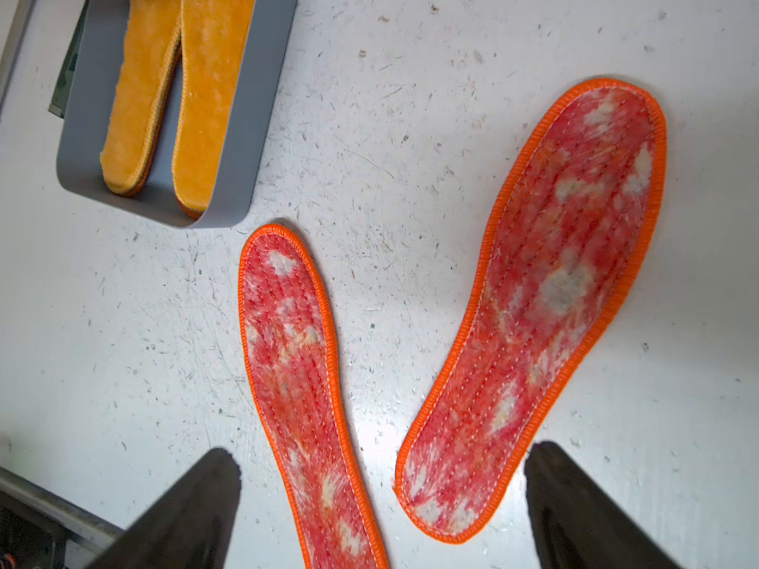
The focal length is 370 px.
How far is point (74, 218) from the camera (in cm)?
35.7
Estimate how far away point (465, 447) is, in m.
0.199
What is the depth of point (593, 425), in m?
0.183
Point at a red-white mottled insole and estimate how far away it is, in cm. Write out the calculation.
Location: (579, 202)
Opposite edges: (442, 539), (629, 85)
Size in the image = √((629 − 442)² + (539 − 85)²) = 491 px
True size ≈ 24.1 cm
Distance from the camera = focal length × true size ÷ size in the image = 370 × 24.1 ÷ 491 = 18.2 cm
